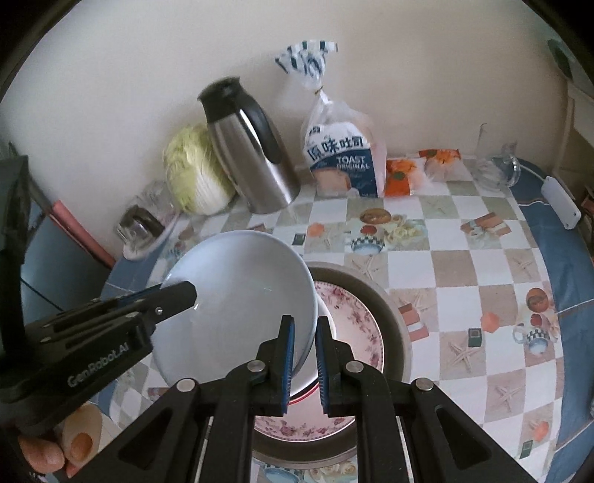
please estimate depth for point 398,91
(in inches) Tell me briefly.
Around 12.7 in.
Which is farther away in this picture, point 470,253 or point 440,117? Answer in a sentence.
Point 440,117 lies farther out.
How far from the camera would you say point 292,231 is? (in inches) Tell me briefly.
About 15.8 in.
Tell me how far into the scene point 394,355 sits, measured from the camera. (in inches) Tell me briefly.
Around 7.5 in.
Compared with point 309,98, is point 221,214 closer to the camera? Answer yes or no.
no
